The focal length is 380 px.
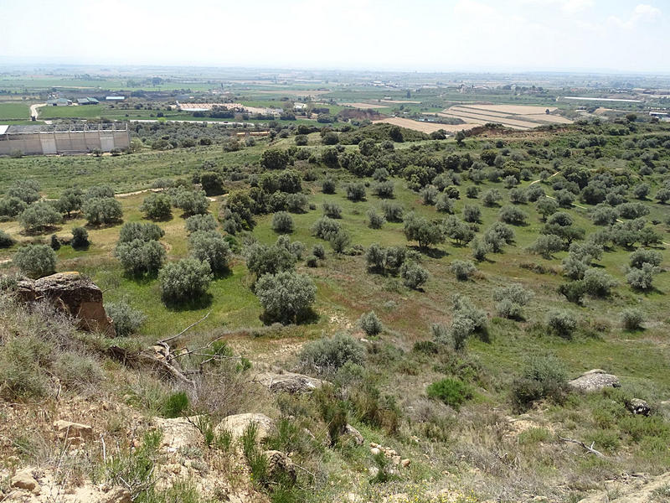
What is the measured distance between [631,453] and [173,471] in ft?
39.2

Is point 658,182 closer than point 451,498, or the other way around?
point 451,498

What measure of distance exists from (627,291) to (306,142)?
60.9 meters

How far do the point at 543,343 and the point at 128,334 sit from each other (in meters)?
22.6

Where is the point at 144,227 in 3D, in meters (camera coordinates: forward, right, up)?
(33.75, -16.94, 2.12)

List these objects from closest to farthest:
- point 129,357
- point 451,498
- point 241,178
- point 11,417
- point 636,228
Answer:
point 11,417 < point 451,498 < point 129,357 < point 636,228 < point 241,178

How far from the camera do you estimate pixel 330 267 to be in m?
34.0

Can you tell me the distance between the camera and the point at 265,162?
62.3 meters

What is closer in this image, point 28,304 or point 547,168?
point 28,304

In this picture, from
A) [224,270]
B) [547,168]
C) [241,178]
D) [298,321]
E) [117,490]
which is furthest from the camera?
[547,168]

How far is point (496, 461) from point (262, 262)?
21.8 meters

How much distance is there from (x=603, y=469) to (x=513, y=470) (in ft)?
7.53

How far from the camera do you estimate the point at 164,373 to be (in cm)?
870

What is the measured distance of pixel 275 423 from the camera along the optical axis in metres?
6.96

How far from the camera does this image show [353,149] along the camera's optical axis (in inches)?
2899

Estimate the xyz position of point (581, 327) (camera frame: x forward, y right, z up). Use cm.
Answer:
(2395, 1556, -478)

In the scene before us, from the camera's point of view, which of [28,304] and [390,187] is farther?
[390,187]

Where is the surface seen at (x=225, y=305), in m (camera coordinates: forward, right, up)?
(25.33, -7.29, -3.60)

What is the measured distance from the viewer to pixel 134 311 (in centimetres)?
2122

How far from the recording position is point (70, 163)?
234ft

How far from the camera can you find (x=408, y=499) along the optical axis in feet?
20.4

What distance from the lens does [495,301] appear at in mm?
28734

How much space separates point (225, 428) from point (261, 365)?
9759 millimetres
